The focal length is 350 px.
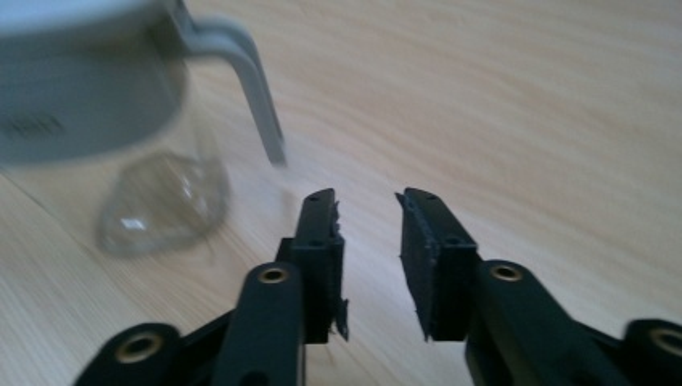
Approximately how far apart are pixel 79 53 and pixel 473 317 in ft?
0.420

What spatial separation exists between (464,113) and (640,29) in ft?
0.707

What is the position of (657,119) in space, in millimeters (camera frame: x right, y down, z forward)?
(216, -50, 237)

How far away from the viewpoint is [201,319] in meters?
0.159

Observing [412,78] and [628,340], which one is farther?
[412,78]

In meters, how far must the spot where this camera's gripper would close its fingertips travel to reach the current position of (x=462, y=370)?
0.085

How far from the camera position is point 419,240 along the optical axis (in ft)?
0.276

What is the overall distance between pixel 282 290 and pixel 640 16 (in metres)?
0.435

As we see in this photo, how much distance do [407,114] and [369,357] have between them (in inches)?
6.36

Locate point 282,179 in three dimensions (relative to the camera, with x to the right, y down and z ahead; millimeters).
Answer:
(-35, -8, 209)

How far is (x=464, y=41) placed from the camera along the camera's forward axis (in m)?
0.306

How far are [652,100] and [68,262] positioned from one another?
38.5 cm

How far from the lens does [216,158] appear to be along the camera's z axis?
0.220 m

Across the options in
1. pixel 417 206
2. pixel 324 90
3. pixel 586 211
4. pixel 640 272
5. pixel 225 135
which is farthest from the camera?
pixel 324 90

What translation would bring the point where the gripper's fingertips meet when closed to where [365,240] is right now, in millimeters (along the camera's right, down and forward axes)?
(4, 18, 70)

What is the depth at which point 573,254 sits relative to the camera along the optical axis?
0.577 ft

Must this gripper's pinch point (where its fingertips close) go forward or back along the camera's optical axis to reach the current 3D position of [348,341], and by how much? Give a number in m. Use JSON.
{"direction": "forward", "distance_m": 0.040}

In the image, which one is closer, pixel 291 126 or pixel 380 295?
pixel 380 295

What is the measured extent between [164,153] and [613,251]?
0.854 feet

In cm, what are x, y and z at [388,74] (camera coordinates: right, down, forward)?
(3.8, -9.3, 27.6)

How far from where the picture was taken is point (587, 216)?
0.190 m

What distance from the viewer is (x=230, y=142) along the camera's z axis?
231 mm

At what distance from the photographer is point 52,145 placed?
0.380 feet

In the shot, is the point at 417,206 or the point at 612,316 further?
the point at 612,316

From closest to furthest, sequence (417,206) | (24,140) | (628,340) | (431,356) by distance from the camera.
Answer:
(628,340) → (417,206) → (24,140) → (431,356)

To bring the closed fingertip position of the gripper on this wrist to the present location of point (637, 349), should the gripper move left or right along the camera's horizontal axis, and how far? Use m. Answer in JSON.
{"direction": "right", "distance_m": 0.039}

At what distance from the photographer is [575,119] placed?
239mm
